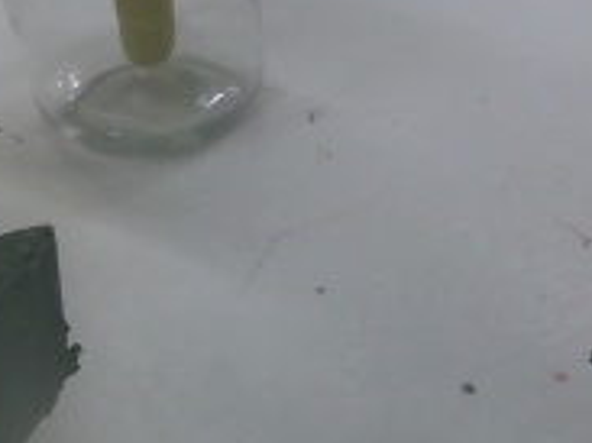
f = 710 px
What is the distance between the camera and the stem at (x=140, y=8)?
around 20.8 cm
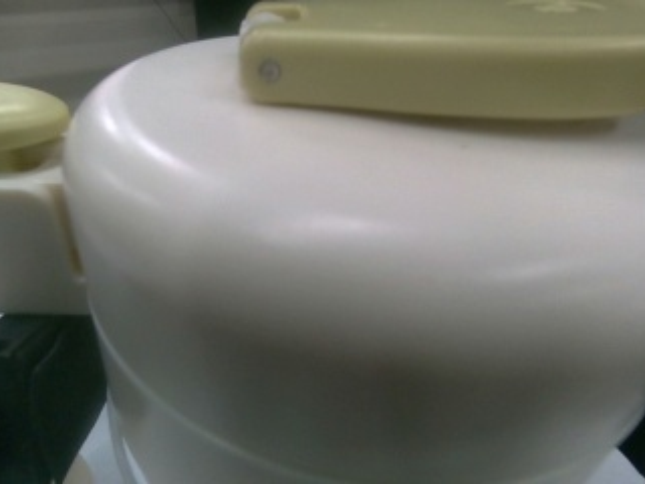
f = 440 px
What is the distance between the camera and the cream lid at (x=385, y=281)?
around 4.4 cm
